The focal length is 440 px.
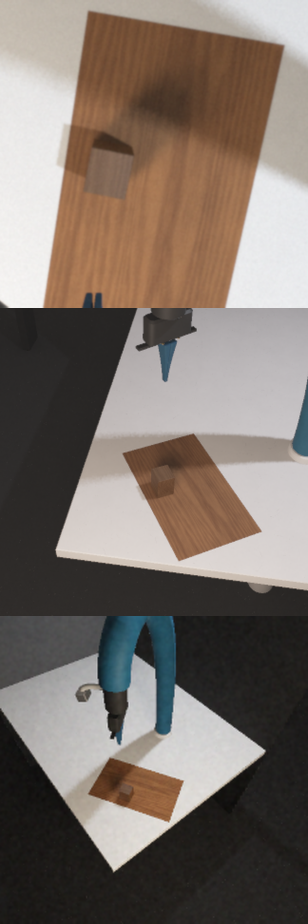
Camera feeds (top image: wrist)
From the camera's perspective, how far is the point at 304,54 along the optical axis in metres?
0.477

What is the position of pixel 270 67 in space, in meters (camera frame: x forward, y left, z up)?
(0.475, -0.121, 0.091)

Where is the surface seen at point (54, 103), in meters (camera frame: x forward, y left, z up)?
(0.461, 0.105, 0.054)

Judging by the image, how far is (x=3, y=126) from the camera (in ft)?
1.511

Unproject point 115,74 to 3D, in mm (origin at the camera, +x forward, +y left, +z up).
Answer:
(462, 41, 84)

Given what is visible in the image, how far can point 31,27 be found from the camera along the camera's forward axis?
447 mm

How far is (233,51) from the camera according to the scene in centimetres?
46.9

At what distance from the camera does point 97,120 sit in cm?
46.8

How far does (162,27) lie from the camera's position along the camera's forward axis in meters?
0.459

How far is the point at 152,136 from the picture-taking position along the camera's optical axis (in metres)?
0.476

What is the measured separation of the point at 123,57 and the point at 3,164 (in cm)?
17.2

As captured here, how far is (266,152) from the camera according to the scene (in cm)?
49.0

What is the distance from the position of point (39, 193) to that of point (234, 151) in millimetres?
216

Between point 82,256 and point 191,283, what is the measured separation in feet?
0.418

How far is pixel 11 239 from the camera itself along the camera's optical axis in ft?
1.580

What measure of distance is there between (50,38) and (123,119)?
11.3 centimetres
